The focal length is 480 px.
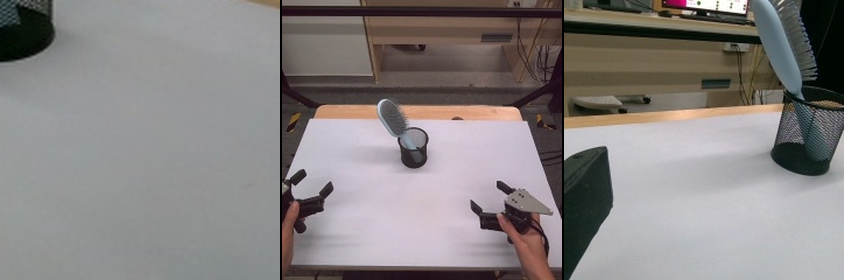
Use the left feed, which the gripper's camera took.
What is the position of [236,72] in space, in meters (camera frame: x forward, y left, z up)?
(0.326, -0.061, 0.044)

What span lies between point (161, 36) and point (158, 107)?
0.09 m

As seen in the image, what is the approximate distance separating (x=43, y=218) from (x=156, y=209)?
0.05 meters

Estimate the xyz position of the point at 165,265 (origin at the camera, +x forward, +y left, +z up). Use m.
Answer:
(0.200, -0.009, -0.049)

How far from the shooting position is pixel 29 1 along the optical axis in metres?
0.30

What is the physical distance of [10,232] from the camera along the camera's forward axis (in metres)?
0.20

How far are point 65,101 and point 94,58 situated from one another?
54 mm

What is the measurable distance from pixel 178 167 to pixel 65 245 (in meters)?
0.07

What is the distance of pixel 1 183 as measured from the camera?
222mm

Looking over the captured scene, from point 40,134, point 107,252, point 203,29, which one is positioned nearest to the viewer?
point 107,252

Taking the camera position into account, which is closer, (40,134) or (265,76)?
(40,134)

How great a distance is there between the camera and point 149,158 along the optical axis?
24.9 cm

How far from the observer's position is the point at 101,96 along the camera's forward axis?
28.8cm

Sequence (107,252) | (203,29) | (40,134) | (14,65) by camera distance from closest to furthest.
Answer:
1. (107,252)
2. (40,134)
3. (14,65)
4. (203,29)

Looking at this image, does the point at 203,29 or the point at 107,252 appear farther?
the point at 203,29

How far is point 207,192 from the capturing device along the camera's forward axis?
23.5cm

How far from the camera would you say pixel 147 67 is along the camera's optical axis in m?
0.32

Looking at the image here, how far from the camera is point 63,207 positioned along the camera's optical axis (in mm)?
216

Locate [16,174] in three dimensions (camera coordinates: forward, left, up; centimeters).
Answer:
(22.8, 5.9, -1.7)

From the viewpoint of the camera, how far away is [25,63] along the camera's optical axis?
1.017ft

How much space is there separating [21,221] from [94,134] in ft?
0.23

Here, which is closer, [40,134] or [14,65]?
[40,134]

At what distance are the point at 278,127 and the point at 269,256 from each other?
92mm
